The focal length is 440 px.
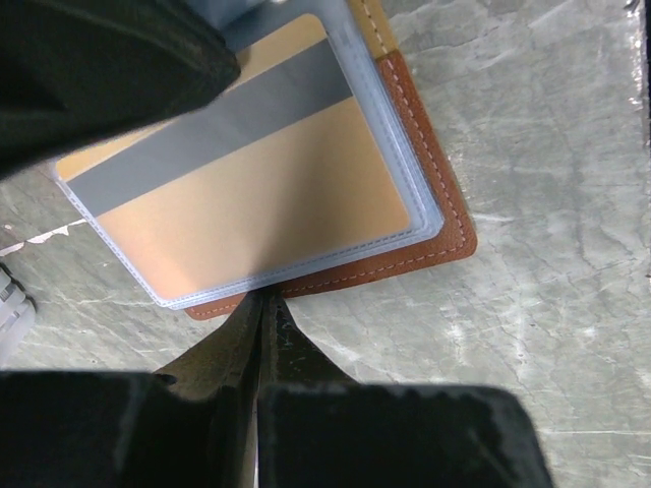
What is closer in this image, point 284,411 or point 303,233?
point 284,411

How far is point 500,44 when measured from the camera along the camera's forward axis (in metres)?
0.093

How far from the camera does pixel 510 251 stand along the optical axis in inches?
4.94

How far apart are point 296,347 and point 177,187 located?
0.054m

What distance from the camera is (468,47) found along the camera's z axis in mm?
95

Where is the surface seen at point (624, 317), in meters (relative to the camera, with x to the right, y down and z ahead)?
(0.085, 0.021, 0.134)

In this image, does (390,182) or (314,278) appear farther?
(314,278)

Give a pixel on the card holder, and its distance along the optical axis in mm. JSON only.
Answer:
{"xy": [428, 249], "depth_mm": 120}

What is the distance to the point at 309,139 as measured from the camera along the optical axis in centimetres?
10.1

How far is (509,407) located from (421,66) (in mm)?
82

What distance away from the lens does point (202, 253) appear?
4.99 inches

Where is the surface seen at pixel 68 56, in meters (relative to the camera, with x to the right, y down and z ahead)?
(-0.036, -0.026, 0.058)

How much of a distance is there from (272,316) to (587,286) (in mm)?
88

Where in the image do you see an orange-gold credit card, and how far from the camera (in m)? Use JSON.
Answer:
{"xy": [260, 194], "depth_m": 0.112}

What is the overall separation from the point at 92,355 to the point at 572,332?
198mm

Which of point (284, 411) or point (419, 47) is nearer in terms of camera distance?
point (284, 411)

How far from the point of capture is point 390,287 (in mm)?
141

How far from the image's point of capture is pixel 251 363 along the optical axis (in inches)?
3.44

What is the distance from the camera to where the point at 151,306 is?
168 millimetres
